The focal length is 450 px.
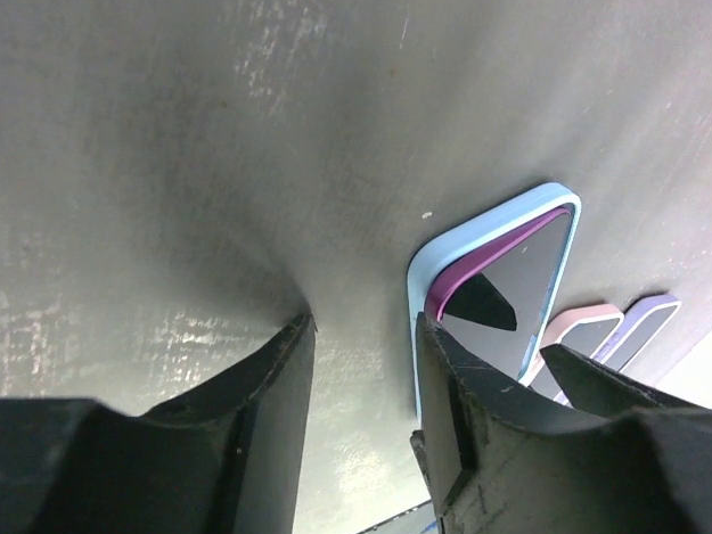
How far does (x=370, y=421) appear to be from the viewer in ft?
0.744

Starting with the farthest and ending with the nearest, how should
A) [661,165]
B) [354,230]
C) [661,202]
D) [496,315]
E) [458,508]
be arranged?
[661,202] → [661,165] → [496,315] → [354,230] → [458,508]

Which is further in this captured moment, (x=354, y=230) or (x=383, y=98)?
(x=354, y=230)

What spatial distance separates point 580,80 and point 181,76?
0.124 meters

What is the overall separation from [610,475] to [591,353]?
325mm

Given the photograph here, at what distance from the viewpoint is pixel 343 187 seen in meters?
0.121

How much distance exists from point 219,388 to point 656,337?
0.512 metres

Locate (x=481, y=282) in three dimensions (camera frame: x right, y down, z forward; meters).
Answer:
(0.045, 0.006, 0.158)

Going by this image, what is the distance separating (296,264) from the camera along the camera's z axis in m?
0.131

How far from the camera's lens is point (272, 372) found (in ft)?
0.307

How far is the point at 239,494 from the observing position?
6.3 cm

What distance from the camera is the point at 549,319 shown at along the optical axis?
0.265 metres

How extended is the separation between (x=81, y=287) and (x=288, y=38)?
7.1 cm

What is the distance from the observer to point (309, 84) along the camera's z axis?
0.098 meters

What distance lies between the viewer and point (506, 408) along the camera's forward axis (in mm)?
72

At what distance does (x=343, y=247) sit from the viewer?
0.136 m

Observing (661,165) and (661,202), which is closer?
(661,165)

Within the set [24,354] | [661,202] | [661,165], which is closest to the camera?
[24,354]

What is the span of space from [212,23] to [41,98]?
0.032 m

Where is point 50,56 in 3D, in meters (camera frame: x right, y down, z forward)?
(-0.050, -0.034, 0.072)

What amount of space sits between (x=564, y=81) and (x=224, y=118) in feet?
0.354

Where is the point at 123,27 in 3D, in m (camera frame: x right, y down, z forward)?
(-0.039, -0.040, 0.075)

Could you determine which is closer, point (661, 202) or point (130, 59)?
point (130, 59)
